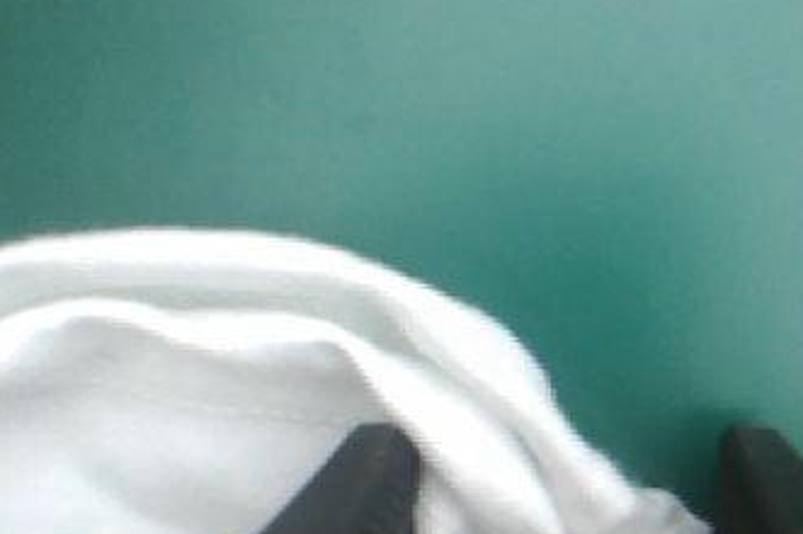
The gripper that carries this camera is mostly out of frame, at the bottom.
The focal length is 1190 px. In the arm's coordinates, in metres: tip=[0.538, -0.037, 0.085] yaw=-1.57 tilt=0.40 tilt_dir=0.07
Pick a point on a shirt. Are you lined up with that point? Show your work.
Shirt: at (100, 474)
Spot straight below the gripper: (568, 512)
Error right in the picture ≈ -0.047 m
Error up in the picture ≈ 0.003 m
Picture right, in the arm's axes = (cos(yaw), sin(yaw)) = (cos(-1.57), sin(-1.57)) = (0.001, -1.000)
Picture up, in the arm's axes = (-sin(yaw), cos(yaw)) = (1.000, 0.001)
Move = error right × picture right + error up × picture up = -0.047 × (0.001, -1.000) + 0.003 × (1.000, 0.001) = (0.003, 0.047) m
New position = tip + move = (0.538, -0.037) + (0.003, 0.047) = (0.541, 0.010) m
Distance to move = √(0.003² + 0.047²) = 0.047 m
Lined up (within 0.02 m)? 0.047 ≥ 0.02, so no
